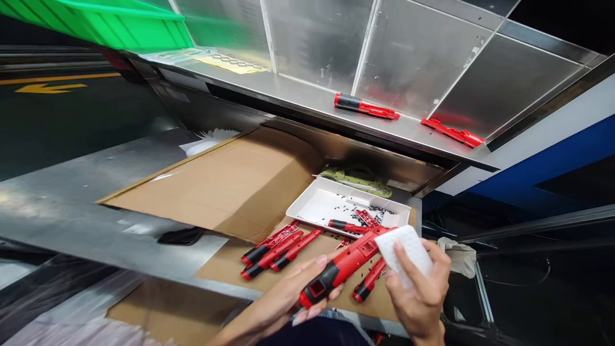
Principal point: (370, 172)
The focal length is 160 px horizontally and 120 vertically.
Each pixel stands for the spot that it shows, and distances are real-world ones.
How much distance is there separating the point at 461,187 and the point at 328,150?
0.597m

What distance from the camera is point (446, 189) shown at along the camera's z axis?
0.678m

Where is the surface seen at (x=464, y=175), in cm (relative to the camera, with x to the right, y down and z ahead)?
(35.4, 1.7, 59.1)

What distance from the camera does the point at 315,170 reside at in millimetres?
676

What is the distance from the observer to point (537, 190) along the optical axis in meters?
0.624

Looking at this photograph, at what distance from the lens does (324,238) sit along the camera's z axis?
500mm

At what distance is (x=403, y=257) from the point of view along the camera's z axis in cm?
20.6

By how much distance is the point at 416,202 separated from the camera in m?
0.716

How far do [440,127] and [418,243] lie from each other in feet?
1.194

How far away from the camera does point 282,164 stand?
503 millimetres

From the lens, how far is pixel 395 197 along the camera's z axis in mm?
726

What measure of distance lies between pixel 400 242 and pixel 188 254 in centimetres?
55.7

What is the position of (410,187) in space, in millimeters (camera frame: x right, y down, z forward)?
(191, 96, 747)

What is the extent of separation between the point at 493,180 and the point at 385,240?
1.992ft

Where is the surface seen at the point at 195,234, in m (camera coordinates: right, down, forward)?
(-0.472, 0.222, 0.422)

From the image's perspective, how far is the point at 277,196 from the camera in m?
0.488
